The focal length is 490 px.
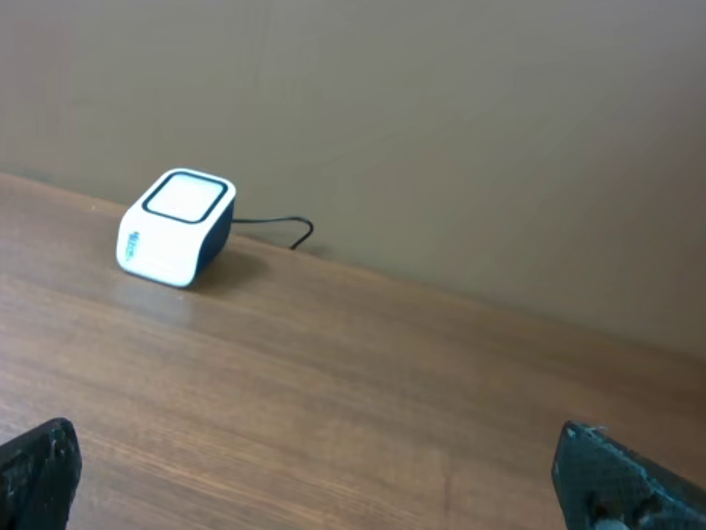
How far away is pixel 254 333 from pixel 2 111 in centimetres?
51.3

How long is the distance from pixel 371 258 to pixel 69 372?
389 mm

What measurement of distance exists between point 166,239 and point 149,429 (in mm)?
211

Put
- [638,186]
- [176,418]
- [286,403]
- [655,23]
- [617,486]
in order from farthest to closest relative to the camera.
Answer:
[638,186], [655,23], [286,403], [176,418], [617,486]

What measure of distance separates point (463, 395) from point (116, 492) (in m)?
0.293

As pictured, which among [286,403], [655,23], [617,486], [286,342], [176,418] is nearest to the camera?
[617,486]

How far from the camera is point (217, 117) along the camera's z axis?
605 millimetres

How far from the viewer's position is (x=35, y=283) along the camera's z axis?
17.50 inches

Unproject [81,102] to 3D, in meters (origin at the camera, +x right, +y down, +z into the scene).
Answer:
(-0.359, -0.215, 0.621)

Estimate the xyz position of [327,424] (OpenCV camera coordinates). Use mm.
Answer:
(-20, 121, 374)

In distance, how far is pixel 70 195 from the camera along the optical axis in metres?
0.645

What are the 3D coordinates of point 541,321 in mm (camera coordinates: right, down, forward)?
(232, 69, 627)

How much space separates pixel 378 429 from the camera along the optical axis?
38.3 cm

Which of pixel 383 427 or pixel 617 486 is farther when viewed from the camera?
pixel 383 427

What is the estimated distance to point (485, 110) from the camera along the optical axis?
562 mm

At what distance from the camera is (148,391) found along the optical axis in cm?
35.6

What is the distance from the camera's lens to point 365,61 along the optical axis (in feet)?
1.831

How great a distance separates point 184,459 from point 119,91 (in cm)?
49.7

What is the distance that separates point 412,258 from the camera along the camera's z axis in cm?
64.2

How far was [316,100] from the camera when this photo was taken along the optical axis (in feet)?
1.911

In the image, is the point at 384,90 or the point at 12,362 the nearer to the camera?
the point at 12,362

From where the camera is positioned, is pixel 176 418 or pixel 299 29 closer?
pixel 176 418

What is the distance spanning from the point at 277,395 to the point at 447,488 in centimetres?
14.2
